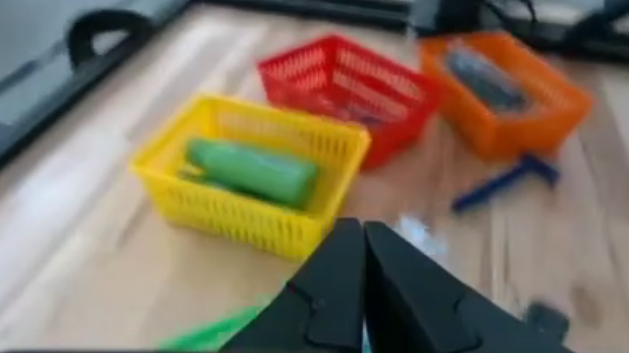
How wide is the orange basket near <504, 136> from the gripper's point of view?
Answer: 17.1 centimeters
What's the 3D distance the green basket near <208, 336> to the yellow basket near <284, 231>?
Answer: 10.3 centimeters
